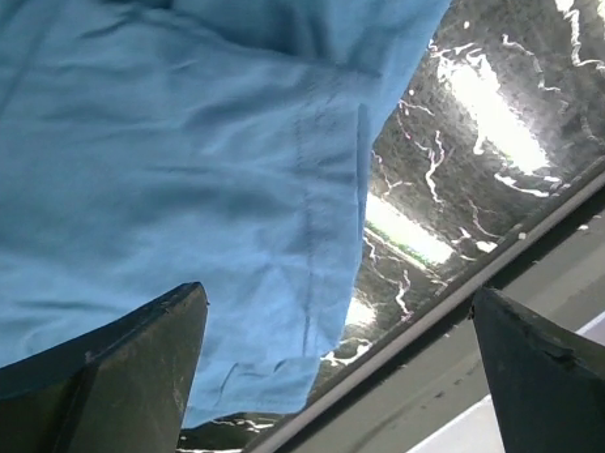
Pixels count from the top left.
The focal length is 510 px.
To be in line with the blue cloth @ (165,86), the fingertips should slide 5.3 cm to the left.
The fingertips would draw level with the blue cloth after a forward move of 4.7 cm.
